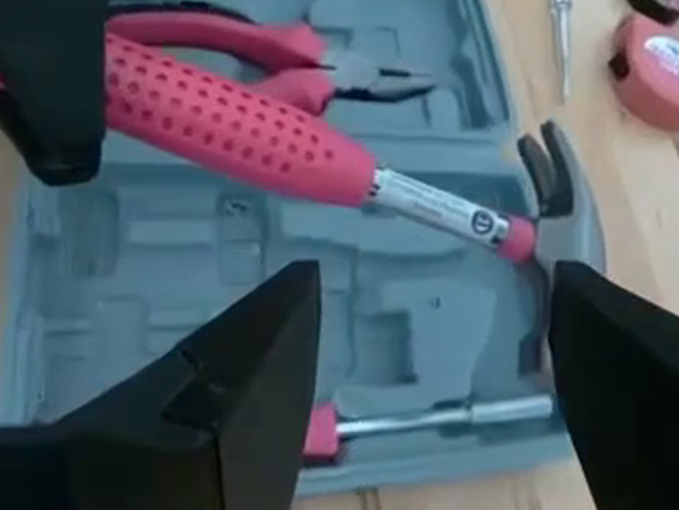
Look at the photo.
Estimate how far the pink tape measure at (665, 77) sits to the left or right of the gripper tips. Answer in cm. The lateral offset of the pink tape measure at (665, 77) from the gripper fingertips is 15.2 cm to the right.
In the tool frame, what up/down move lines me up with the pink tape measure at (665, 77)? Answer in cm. The up/down move of the end effector in its own frame that lines it up with the pink tape measure at (665, 77) is 2.8 cm down.
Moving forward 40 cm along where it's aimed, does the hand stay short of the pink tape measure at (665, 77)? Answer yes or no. no
